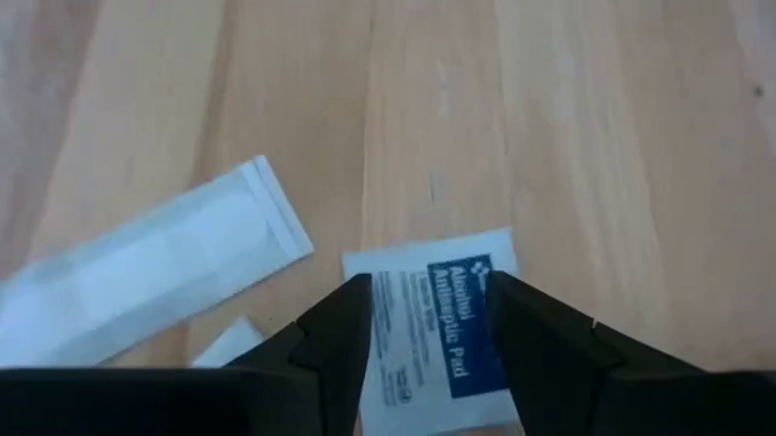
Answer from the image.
> To crop this photo so the blue-printed alcohol pad packet at (434, 391) is cut out but the long white strip at (109, 292) stays in, which side should be trimmed: right or left?
right
> After the wrist spins the camera 360 degrees about its viewing axis, where does the long white strip at (109, 292) appear, right or left?
left
